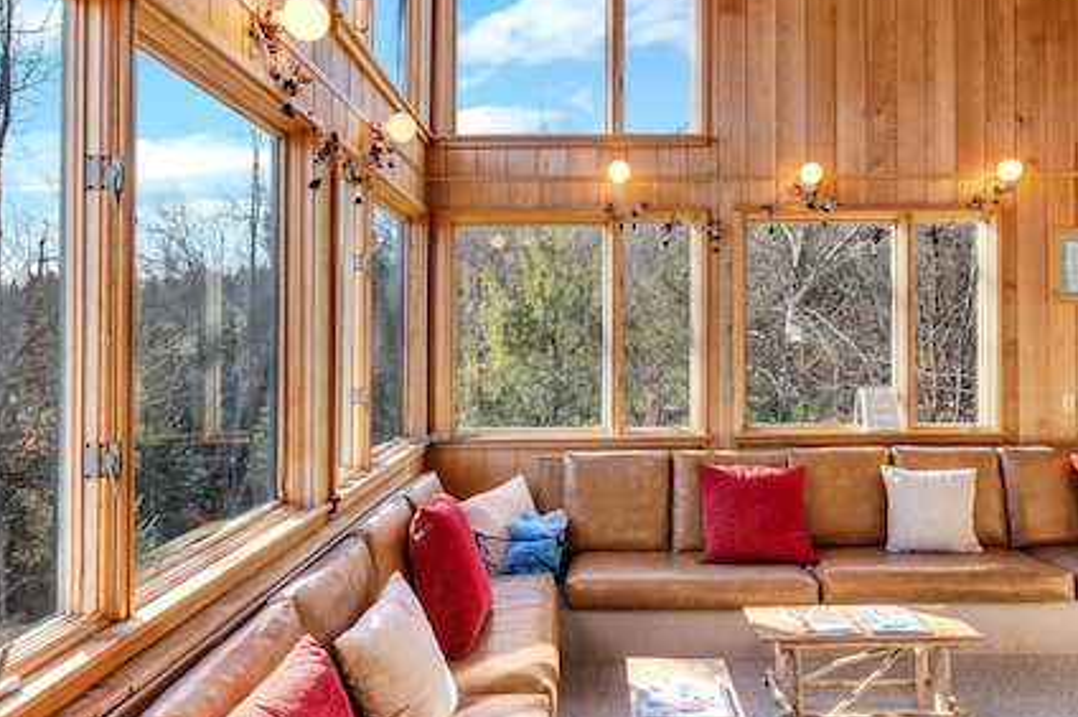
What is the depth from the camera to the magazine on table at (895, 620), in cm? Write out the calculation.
Opposite edges: (852, 609), (929, 633)
Actual size across the line of sight ~ 30.3 cm
Apparent size = sqrt((929 - 852)**2 + (633 - 609)**2) = 81 px
Focal length ~ 810 px
Distance = focal length * actual size / apparent size = 810 * 30.3 / 81 = 303.0 cm
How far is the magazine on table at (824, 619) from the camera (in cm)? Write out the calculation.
Opposite edges: (789, 609), (859, 633)
Actual size across the line of sight ~ 27.9 cm
Apparent size = sqrt((859 - 789)**2 + (633 - 609)**2) = 74 px
Distance = focal length * actual size / apparent size = 810 * 27.9 / 74 = 305.4 cm
